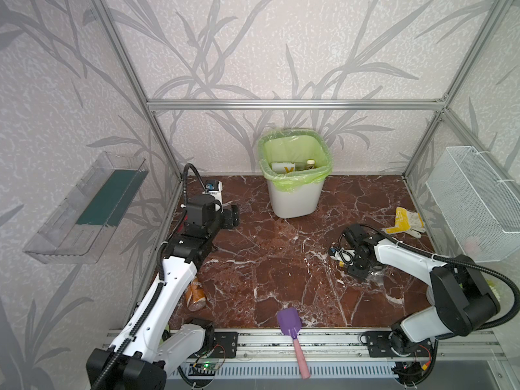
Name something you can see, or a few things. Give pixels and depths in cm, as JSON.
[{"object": "brown coffee bottle lying", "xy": [197, 294], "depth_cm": 80.7}, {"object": "purple pink silicone spatula", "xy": [289, 321], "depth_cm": 78.7}, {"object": "white trash bin", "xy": [283, 204], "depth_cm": 97.7}, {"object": "green bin liner bag", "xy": [299, 146], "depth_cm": 100.8}, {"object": "aluminium front rail", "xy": [255, 345], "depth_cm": 76.5}, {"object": "white wire mesh basket", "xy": [494, 231], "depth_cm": 62.5}]
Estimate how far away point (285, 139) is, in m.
0.989
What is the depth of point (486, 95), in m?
0.810
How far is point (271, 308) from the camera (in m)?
0.826
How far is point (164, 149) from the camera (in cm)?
111.5
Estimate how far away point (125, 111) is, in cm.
87.0
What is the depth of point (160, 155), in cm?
111.9
